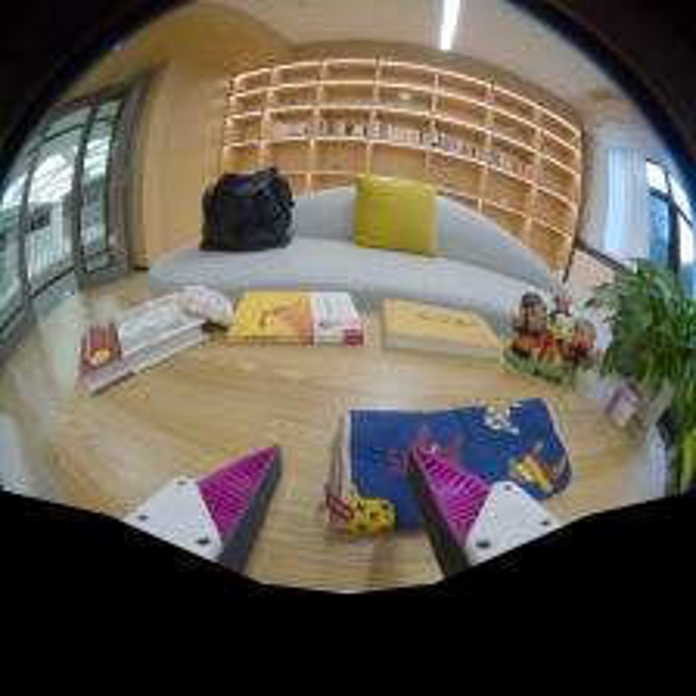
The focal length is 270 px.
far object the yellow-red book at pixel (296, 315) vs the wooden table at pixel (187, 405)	The yellow-red book
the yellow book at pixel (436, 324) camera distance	0.441 m
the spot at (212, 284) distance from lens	0.744 m
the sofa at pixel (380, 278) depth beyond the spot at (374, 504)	0.642 m
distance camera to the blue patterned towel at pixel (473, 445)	0.248 m
